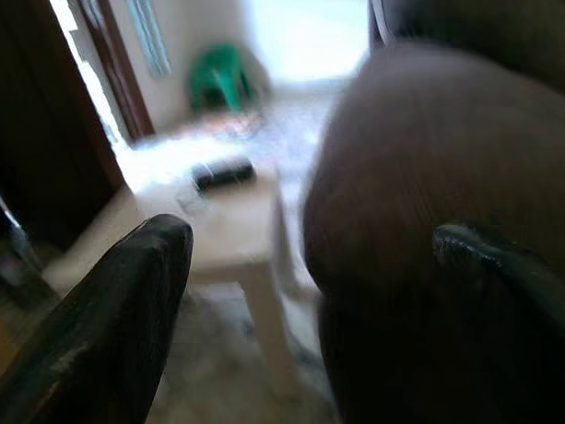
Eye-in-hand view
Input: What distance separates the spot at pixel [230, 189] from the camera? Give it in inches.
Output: 29.2
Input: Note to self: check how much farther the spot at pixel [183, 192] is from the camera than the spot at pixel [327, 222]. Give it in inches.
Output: 21.9
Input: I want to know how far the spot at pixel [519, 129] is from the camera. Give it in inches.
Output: 8.2
